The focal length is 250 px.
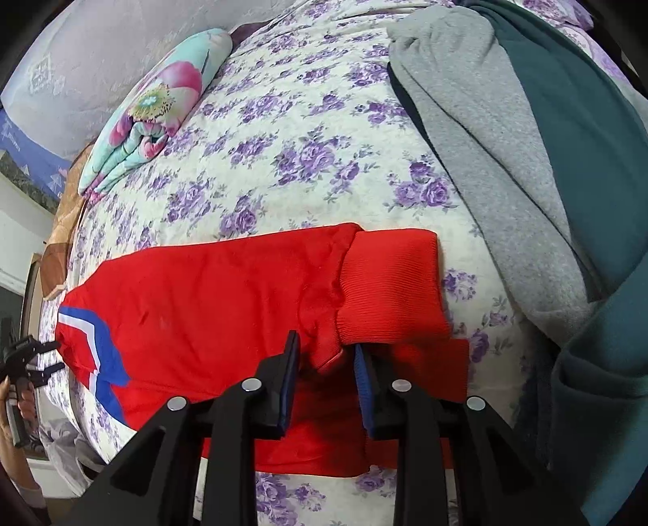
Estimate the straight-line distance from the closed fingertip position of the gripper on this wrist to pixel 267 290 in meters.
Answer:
0.059

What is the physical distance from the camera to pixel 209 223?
23.2cm

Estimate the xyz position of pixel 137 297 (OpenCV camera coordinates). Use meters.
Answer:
(-0.195, 0.023, 0.203)

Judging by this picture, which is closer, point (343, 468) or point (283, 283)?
point (343, 468)

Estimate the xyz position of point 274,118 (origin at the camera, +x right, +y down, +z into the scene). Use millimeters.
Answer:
(-64, -196, 262)

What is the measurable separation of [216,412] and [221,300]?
121mm

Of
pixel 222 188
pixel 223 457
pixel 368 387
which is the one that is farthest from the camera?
pixel 222 188

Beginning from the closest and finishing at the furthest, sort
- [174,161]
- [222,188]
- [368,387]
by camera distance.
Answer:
[368,387] → [222,188] → [174,161]

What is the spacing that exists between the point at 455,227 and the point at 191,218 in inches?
10.16

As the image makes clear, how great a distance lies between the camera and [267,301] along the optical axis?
16.0cm

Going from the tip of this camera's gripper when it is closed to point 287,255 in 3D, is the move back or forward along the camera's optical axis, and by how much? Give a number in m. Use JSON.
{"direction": "forward", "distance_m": 0.037}

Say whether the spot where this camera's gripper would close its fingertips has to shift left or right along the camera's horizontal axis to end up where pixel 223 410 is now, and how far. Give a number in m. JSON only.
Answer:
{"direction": "left", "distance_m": 0.033}

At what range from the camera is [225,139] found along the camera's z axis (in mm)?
283

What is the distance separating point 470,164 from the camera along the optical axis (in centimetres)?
13.8

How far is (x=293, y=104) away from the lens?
261 millimetres

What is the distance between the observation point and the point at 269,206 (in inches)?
8.28

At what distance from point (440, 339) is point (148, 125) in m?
0.505

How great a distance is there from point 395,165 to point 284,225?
102mm

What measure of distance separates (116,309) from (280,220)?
0.729 feet

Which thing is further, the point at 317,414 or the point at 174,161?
the point at 174,161

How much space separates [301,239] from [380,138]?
121mm

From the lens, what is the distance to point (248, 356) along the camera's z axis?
0.155 m

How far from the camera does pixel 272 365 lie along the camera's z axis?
9.5 cm

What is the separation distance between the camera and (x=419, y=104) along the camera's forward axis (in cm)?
16.7

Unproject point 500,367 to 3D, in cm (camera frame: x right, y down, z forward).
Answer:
(10.2, 5.4, 11.2)

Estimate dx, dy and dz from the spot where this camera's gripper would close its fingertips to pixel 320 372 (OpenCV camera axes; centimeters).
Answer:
(-0.4, 1.2, -1.2)

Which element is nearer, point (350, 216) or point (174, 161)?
point (350, 216)
